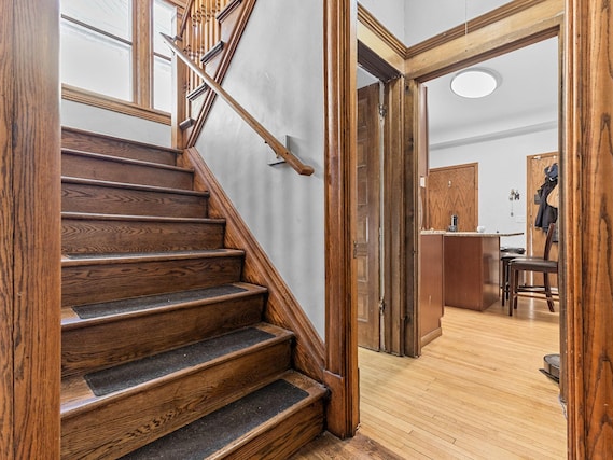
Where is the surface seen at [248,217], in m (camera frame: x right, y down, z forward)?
(-0.36, -0.08, 1.93)

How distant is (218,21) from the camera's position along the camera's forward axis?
2.27m

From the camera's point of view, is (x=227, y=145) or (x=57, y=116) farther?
(x=227, y=145)

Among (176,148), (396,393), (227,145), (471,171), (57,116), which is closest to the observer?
(57,116)

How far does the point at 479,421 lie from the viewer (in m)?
1.48

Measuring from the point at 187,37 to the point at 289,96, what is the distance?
1663mm

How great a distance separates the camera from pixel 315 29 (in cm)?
153

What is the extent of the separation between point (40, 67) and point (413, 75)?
7.22 ft

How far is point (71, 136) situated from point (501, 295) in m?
4.70

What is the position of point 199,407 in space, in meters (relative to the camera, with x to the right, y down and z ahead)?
(-0.40, 0.67, 1.20)

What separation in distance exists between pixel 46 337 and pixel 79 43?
354 centimetres

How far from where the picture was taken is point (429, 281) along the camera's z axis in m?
2.51

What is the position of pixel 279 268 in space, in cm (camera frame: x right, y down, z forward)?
(-14, 21, 169)

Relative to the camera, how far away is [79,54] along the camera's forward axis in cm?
303

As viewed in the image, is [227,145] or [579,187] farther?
[227,145]

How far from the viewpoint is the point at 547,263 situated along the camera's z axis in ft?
9.92

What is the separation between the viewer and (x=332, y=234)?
4.56 feet

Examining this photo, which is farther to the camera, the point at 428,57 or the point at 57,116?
the point at 428,57

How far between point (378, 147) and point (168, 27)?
3.17 meters

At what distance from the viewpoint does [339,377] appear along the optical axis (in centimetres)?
135

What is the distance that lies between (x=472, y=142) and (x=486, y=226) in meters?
1.44

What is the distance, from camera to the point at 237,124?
2.03 metres

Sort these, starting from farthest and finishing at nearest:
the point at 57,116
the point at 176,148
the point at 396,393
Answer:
the point at 176,148 > the point at 396,393 > the point at 57,116
